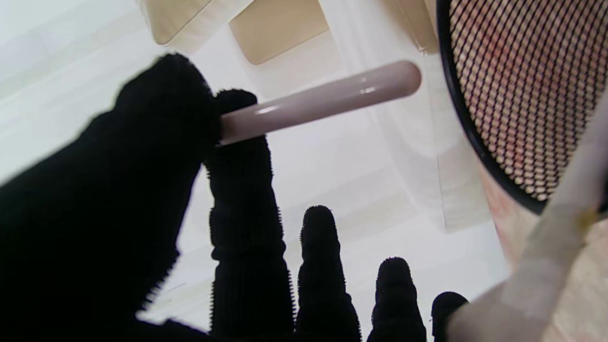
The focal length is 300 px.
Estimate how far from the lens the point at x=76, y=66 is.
~0.401 metres.
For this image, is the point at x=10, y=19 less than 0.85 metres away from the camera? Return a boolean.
True
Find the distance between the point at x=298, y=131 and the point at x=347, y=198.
~0.121 metres.
